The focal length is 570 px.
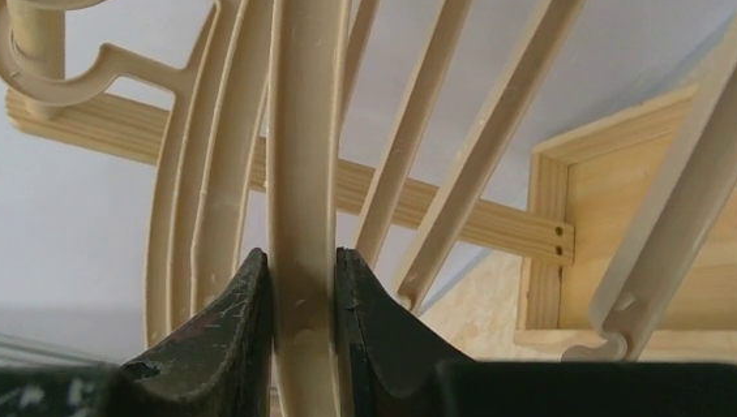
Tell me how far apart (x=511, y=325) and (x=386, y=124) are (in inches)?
11.43

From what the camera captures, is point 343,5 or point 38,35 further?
point 38,35

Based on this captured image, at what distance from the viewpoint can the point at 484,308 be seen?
0.769 meters

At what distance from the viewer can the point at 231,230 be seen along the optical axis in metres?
0.189

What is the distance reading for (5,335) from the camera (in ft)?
3.010

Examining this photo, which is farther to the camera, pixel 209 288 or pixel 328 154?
pixel 209 288

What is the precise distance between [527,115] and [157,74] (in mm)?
457

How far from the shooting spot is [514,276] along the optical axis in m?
0.735

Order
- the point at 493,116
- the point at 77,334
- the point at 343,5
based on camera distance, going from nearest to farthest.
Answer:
the point at 343,5, the point at 493,116, the point at 77,334

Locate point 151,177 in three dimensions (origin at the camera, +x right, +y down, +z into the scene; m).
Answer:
(-0.277, -0.039, 0.700)

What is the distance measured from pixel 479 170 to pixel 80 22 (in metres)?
0.505

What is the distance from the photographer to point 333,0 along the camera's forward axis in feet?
0.360

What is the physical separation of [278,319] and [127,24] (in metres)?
0.530

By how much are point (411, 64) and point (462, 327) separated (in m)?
0.379

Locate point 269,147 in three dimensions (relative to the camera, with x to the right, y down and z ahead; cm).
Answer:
(-2.1, -1.3, 11.9)

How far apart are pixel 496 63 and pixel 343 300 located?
22.18 inches

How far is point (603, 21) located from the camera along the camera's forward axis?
58.7 cm

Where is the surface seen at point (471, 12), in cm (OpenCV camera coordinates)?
(10.4, -20.1, 57.4)

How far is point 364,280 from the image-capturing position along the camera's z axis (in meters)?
0.115

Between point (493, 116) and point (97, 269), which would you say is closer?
point (493, 116)

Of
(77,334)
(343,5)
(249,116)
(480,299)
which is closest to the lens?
(343,5)

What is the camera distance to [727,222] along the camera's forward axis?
0.510 m

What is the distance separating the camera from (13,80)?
31.7 cm
